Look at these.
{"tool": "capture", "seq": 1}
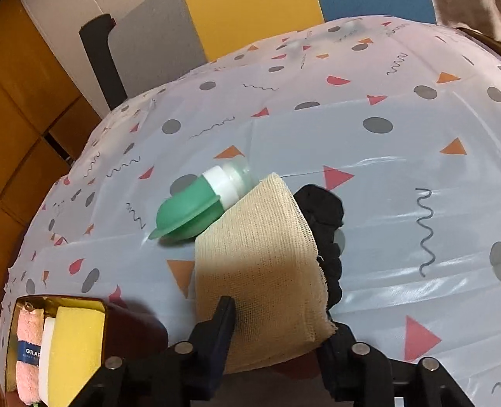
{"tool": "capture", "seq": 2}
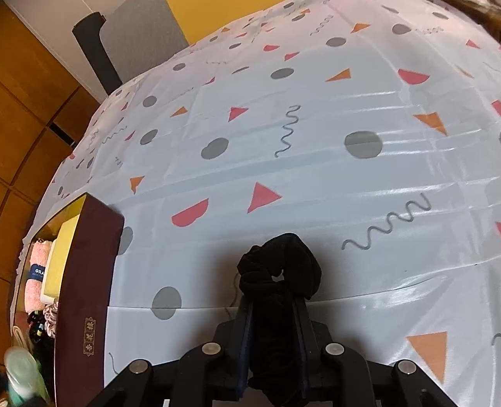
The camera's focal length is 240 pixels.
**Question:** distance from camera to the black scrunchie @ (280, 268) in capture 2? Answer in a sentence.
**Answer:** The black scrunchie @ (280, 268) in capture 2 appears at a camera distance of 11.6 centimetres.

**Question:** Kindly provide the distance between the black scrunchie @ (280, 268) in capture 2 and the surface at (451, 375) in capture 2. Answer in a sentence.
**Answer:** The surface at (451, 375) in capture 2 lies at a distance from the black scrunchie @ (280, 268) in capture 2 of about 11.8 centimetres.

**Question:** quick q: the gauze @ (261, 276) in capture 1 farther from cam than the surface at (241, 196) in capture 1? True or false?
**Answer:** false

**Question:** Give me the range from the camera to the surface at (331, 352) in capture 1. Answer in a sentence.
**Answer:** The surface at (331, 352) in capture 1 appears at a camera distance of 7.1 centimetres.

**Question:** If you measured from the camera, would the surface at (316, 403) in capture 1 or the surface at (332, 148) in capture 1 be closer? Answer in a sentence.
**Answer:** Looking at the surface at (316, 403) in capture 1 and the surface at (332, 148) in capture 1, the camera sits closer to the surface at (316, 403) in capture 1.

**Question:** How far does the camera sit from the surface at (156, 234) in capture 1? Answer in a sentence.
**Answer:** Along the camera's viewing axis, the surface at (156, 234) in capture 1 is 16.7 centimetres out.

